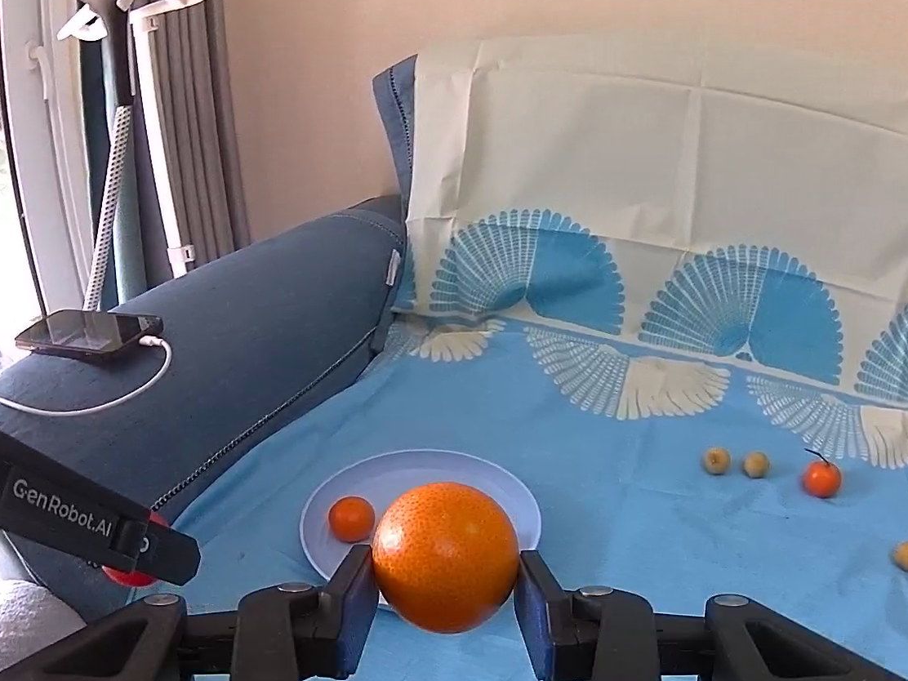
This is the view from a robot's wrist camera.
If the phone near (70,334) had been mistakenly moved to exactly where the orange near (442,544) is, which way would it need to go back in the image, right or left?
left

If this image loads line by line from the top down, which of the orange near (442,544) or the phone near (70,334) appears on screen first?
the phone

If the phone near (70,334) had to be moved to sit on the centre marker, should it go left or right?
right

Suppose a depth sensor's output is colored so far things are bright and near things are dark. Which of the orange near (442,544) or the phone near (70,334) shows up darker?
the orange

